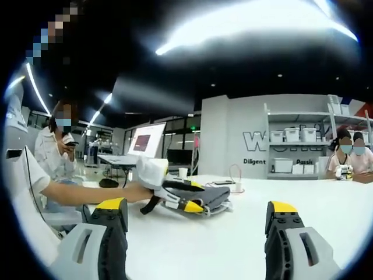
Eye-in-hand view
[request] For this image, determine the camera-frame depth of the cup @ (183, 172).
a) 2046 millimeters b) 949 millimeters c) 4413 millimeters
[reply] b)
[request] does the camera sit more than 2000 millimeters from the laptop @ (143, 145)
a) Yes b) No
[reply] b)
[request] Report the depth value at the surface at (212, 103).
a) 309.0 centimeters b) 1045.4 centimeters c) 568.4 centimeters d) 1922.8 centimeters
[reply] a)
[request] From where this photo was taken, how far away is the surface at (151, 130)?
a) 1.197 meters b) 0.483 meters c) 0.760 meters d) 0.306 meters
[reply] c)
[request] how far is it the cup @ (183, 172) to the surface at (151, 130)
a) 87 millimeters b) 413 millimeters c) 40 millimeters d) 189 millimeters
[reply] b)
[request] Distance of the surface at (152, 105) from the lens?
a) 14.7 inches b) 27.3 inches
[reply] b)
